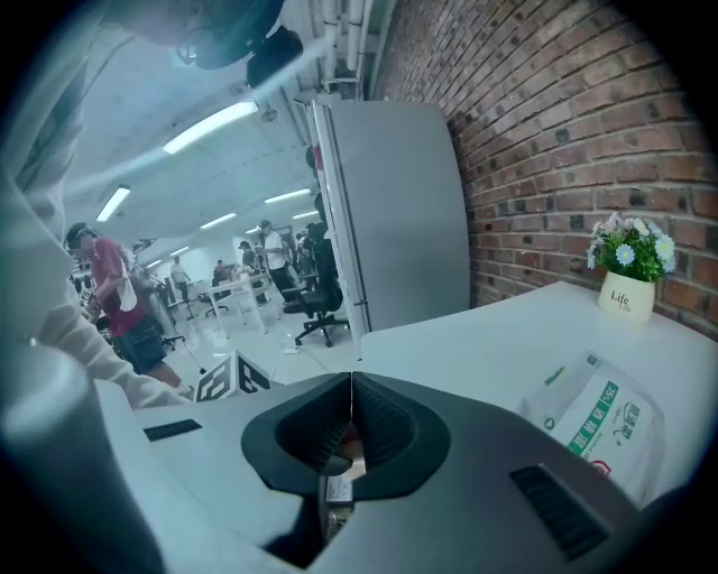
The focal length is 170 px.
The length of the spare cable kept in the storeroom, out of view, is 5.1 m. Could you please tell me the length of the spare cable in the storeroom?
The spare cable in the storeroom is 5.1 m long.
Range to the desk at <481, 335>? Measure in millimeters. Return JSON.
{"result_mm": 234}
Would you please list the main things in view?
Potted flowers, plastic packet, white table, grey cabinet-like unit, brick wall, office chair, people, ceiling lights, gripper
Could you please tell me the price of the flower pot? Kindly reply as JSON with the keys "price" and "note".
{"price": null, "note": "The price can't be determined from the photo."}
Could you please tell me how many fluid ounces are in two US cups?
16 US fluid ounces
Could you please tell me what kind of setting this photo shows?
An indoor workspace or office
